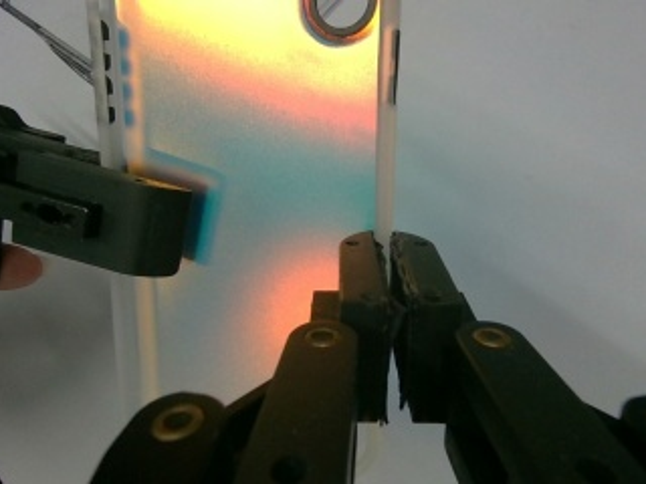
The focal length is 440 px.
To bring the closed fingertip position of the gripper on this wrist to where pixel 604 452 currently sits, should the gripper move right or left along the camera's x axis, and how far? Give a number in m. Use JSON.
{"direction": "right", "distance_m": 0.016}

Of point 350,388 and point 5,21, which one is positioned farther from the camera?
point 5,21

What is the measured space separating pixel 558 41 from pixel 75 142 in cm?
28.7

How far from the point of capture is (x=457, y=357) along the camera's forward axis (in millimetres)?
70

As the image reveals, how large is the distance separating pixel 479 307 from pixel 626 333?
5.7 cm

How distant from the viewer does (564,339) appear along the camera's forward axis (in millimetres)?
172

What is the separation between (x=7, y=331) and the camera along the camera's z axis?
9.49 inches

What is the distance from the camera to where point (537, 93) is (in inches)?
8.42

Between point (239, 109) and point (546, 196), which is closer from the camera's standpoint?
point (239, 109)

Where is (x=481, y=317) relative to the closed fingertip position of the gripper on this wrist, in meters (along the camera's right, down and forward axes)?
(0.052, 0.026, 0.071)

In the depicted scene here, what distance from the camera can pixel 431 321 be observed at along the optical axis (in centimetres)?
7.4

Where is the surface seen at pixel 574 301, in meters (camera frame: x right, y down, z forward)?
(0.104, 0.025, 0.176)

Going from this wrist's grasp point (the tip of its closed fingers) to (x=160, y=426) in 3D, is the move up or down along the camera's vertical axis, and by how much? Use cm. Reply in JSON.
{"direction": "down", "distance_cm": 1.6}

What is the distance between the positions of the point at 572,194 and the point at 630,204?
24mm

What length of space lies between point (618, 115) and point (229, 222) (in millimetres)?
195

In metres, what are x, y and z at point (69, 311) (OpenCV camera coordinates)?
(-0.132, 0.036, 0.236)

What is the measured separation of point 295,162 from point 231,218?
0.070 ft

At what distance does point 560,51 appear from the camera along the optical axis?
21.9 centimetres

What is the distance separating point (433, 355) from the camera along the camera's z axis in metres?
0.07

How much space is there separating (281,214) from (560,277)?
137 millimetres

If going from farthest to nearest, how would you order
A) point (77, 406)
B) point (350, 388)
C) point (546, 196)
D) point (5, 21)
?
point (5, 21) > point (77, 406) > point (546, 196) > point (350, 388)

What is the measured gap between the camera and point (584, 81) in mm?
210

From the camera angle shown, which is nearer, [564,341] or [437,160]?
[564,341]

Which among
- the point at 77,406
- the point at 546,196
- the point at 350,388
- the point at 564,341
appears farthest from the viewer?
the point at 77,406

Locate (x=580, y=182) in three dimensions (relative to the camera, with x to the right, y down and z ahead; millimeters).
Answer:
(117, -27, 193)

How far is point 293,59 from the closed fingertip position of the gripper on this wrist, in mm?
53

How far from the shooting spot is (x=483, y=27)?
0.777 feet
